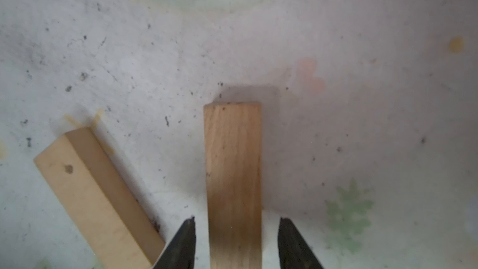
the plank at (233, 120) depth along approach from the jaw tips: 17 mm
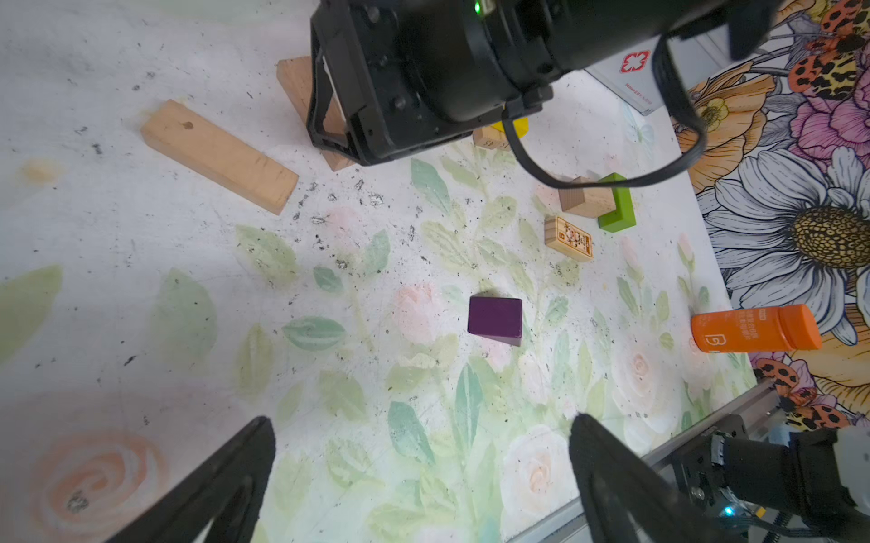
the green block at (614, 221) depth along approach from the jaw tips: 287 mm
